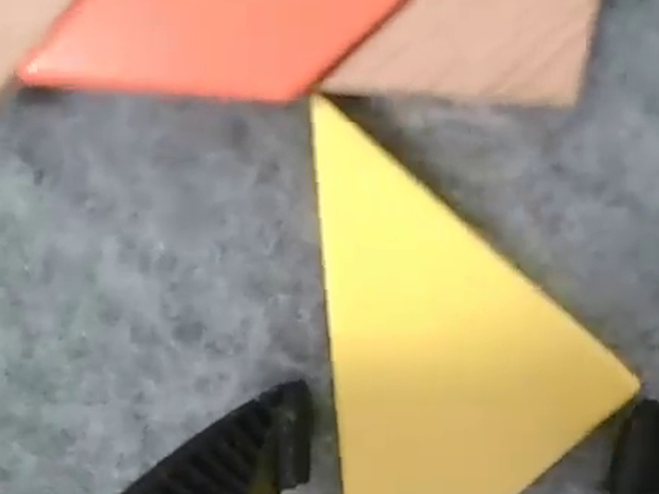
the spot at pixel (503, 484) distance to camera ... 115 millimeters.
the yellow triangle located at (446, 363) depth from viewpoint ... 109 millimeters.
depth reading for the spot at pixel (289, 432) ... 106 millimeters.
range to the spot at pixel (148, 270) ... 107 millimeters.
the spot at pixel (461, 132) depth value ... 98 millimeters.
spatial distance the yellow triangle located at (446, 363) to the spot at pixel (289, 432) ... 27 millimeters.
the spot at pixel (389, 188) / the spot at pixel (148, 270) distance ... 40 millimeters.
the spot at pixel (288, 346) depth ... 111 millimeters.
